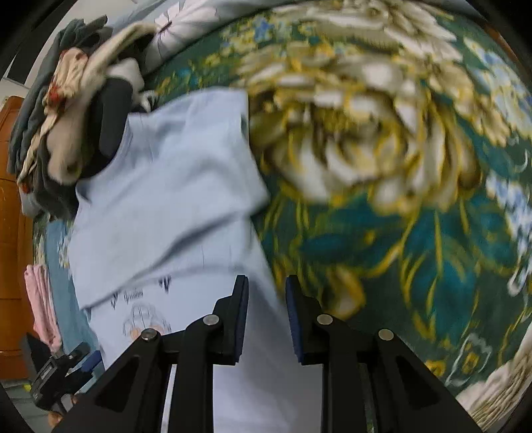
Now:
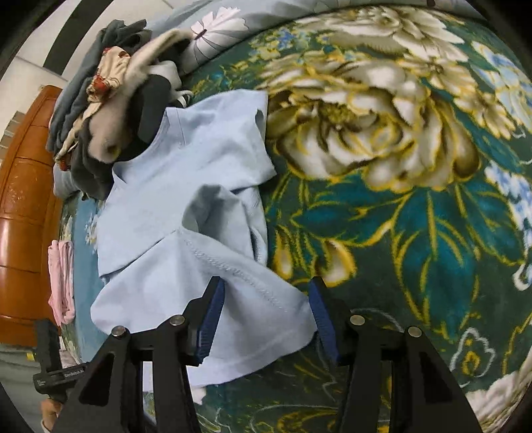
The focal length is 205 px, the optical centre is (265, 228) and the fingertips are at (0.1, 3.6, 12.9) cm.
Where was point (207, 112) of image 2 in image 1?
[176, 118]
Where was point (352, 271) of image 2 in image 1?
[362, 301]
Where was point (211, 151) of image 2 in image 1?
[187, 168]
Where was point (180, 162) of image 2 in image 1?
[150, 180]
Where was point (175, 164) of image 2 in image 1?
[145, 183]
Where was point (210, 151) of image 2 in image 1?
[186, 168]
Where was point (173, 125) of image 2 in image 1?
[136, 135]
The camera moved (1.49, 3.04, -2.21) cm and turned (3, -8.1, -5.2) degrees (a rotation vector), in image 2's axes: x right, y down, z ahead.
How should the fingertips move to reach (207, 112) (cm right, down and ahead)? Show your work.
Match in image 1: (176, 118)
Lens distortion: too large to triangulate
Estimated depth ≈ 20.9 cm
Right of the camera ≈ -6.9 cm
Down from the camera ≈ -13.8 cm
Offset = (right, down, depth) - fingertips = (-6.9, -13.8, 20.9) - (0.1, 3.6, 12.9) = (-7.0, -17.4, 8.0) cm
Between the fingers? no
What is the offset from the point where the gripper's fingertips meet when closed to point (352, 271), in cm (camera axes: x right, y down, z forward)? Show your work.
Match in image 1: (362, 301)
Lens distortion: too large to triangulate
Estimated depth ≈ 12.6 cm
Right of the camera ≈ 5.8 cm
Down from the camera ≈ 2.9 cm
Offset = (right, down, depth) - fingertips = (5.8, 2.9, 12.6) - (0.1, 3.6, 12.9) = (5.7, -0.7, -0.3) cm
Between the fingers? no
